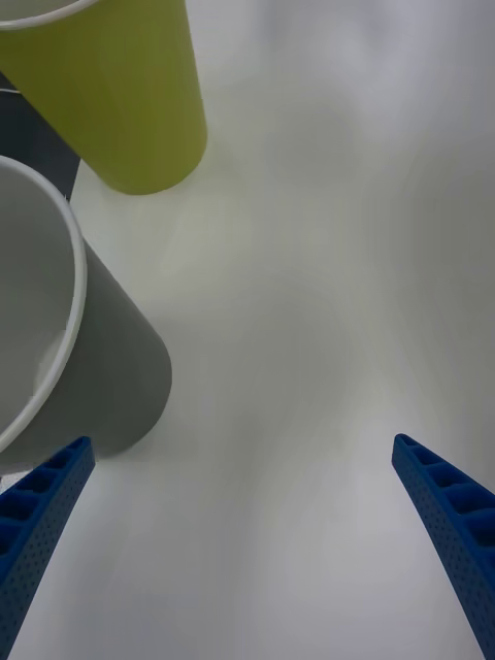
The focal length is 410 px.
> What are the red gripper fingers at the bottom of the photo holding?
The gripper fingers are blue, not red, and they aren't holding anything.
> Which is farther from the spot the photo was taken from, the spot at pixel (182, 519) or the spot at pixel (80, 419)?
spot at pixel (182, 519)
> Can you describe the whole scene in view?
Two cups, one gray and one yellow-green, stand on the left side of a smooth, pale surface. The blue fingers of a gripper reach in from the lower left and lower right corners. The rest of the surface is empty.
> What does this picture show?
It shows a gray cup and a yellow-green cup on a pale tabletop, with two blue gripper fingers at the lower edges.
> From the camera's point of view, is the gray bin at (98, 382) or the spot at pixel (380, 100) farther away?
spot at pixel (380, 100)
